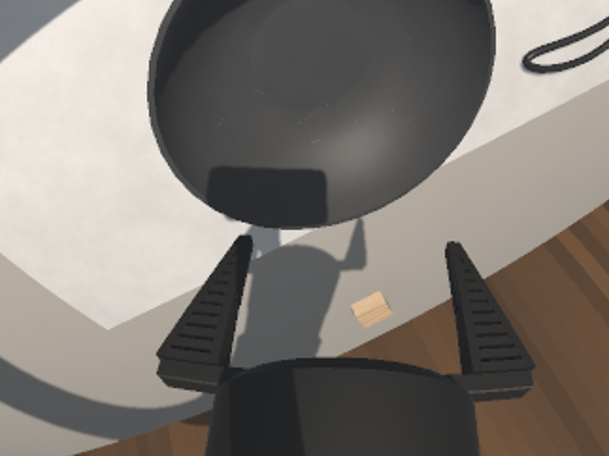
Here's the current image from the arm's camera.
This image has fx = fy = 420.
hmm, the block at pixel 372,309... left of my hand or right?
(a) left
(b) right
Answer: (b)
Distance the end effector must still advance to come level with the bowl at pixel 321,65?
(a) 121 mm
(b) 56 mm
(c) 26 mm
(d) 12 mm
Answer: (a)
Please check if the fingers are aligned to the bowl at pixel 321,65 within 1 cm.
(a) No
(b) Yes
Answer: (a)
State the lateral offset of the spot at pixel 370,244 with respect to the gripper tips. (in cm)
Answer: 1.2 cm to the right
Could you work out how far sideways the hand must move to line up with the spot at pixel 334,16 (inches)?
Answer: 0.4 in to the left
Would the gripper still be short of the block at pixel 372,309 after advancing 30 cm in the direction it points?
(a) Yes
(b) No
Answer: (b)
